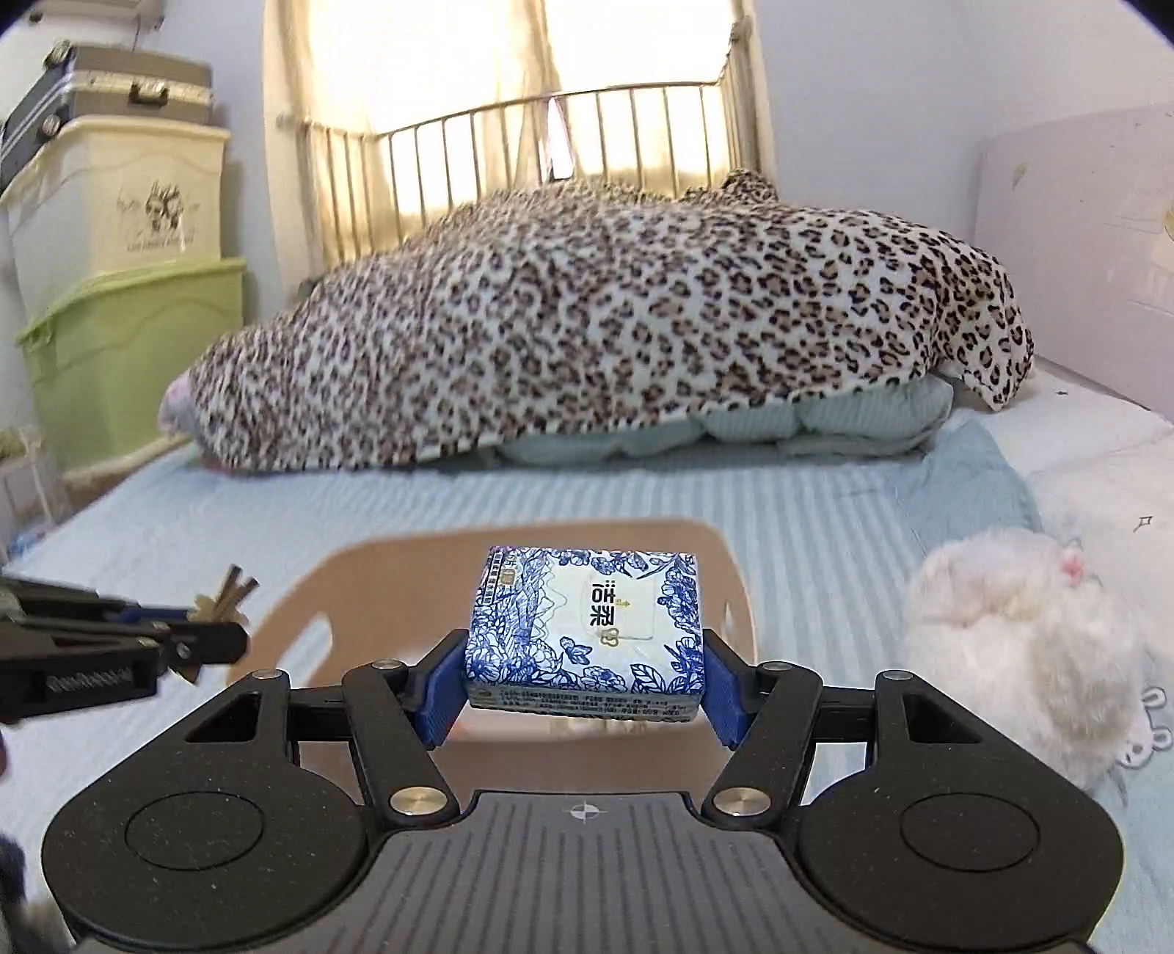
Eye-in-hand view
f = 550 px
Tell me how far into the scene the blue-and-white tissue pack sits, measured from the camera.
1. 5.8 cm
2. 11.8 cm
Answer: 2.
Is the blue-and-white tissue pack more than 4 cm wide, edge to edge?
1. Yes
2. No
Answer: 1.
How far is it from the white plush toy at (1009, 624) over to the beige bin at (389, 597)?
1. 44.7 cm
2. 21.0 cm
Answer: 1.
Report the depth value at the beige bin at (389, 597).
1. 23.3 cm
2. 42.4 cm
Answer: 2.
